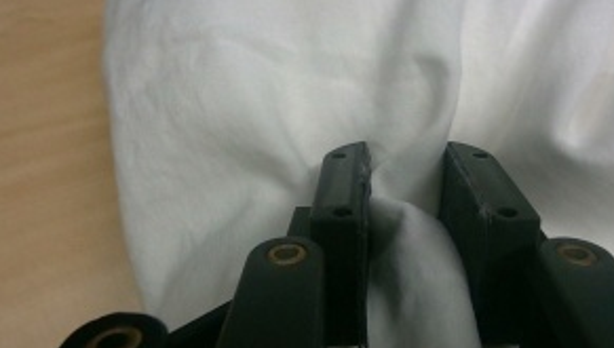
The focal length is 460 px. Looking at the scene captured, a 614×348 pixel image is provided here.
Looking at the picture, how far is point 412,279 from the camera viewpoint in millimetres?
85

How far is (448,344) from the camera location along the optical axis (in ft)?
0.26

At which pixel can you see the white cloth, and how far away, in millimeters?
[505, 74], 132 millimeters

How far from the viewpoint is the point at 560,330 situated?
0.06 meters

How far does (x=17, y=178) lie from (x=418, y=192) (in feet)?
0.47

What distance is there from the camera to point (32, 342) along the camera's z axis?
0.466 feet

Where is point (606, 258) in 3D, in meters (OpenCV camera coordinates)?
(0.047, 0.013, 0.067)

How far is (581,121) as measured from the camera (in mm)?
123

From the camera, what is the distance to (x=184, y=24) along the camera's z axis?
136 mm

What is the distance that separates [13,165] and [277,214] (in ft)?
0.39

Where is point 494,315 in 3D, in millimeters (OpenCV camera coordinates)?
(34, 25, 79)

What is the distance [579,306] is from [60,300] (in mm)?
145

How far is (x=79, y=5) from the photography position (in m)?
0.23

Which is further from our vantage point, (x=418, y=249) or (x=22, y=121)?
(x=22, y=121)

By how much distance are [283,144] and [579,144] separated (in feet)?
0.27

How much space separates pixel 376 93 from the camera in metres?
0.13

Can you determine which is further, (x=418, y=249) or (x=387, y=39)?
(x=387, y=39)

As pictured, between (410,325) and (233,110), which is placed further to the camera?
(233,110)
